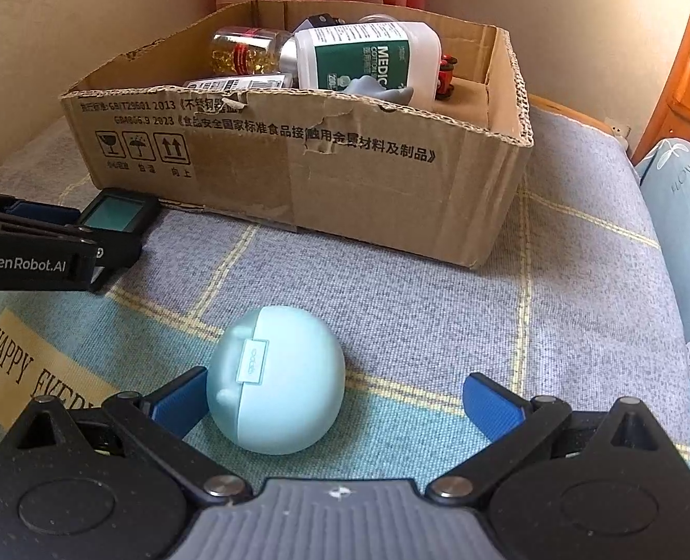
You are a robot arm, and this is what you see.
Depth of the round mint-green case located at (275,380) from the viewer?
Its depth is about 5.1 in.

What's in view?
Cardboard box with bottles and other items, pale blue case, grippers, patterned cloth

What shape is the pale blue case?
Rounded, like a flattened ball

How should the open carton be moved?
Keep it upright and support it from underneath so nothing spills out.

